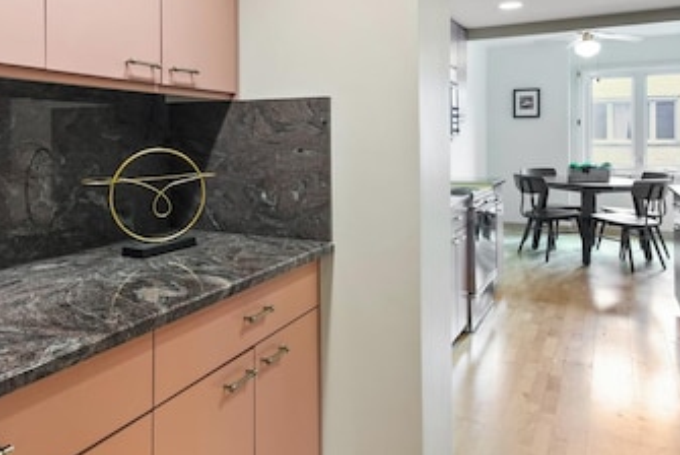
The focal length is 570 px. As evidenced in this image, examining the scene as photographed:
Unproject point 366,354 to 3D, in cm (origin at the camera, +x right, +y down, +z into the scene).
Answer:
(7, 38, 179)

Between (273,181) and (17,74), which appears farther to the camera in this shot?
(273,181)

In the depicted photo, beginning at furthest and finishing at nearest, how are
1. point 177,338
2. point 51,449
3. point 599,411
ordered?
point 599,411
point 177,338
point 51,449

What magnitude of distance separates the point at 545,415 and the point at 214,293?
202cm

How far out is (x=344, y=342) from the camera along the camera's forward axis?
181cm

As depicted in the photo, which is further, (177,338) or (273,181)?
(273,181)

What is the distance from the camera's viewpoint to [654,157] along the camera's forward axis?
7.29 m

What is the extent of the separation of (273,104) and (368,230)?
20.6 inches

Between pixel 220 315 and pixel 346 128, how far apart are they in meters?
0.71

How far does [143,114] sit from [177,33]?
17.1 inches

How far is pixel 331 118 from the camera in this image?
5.76ft

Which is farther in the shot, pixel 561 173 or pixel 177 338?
pixel 561 173

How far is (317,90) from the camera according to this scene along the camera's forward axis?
5.78ft

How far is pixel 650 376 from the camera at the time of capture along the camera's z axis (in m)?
3.15

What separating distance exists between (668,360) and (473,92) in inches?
174

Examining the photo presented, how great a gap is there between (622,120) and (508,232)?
6.61 feet

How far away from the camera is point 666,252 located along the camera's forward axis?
6.38 metres

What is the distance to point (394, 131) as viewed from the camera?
5.48ft

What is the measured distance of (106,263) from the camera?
159 centimetres

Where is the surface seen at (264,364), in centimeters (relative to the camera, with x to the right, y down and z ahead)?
(-20, 36, 153)

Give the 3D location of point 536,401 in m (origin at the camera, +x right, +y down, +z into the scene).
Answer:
(0.93, 0.82, 2.87)

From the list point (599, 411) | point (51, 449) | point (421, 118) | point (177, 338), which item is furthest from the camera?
point (599, 411)

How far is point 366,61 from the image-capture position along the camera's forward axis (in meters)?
1.68
